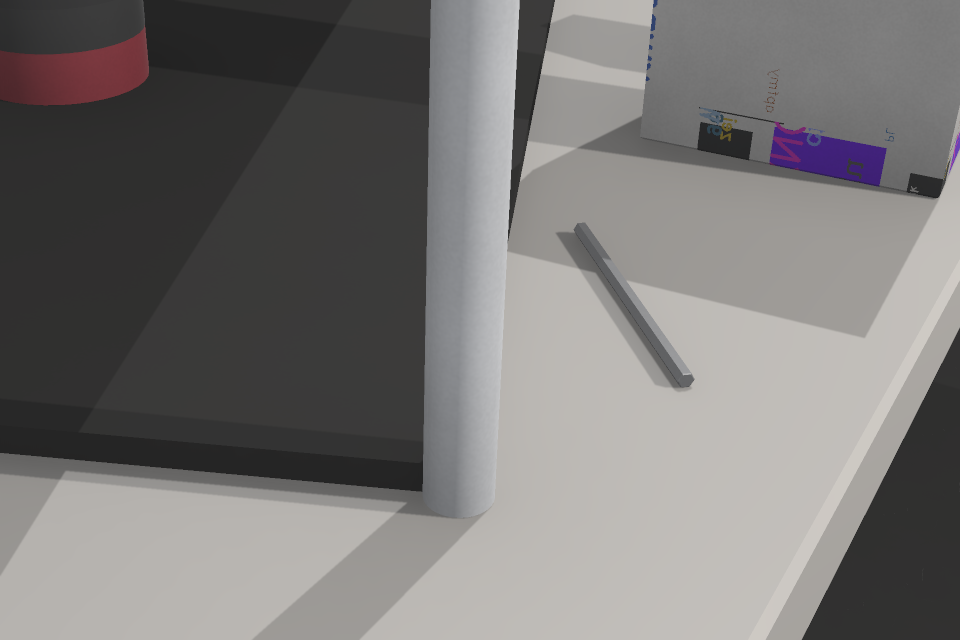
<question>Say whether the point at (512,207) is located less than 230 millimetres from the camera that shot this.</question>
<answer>No</answer>
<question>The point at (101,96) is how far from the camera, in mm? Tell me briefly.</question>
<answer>Its depth is about 391 millimetres.</answer>
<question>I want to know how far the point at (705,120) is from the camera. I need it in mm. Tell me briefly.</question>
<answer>Its depth is about 385 millimetres.</answer>
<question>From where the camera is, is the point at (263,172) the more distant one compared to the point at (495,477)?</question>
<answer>Yes</answer>
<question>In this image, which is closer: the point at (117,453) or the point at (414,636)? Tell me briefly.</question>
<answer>Should be the point at (414,636).</answer>
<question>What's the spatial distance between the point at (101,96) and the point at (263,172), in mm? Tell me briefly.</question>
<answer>The distance is about 71 millimetres.</answer>
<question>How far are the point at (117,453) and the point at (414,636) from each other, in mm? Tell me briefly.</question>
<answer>Approximately 71 millimetres.</answer>
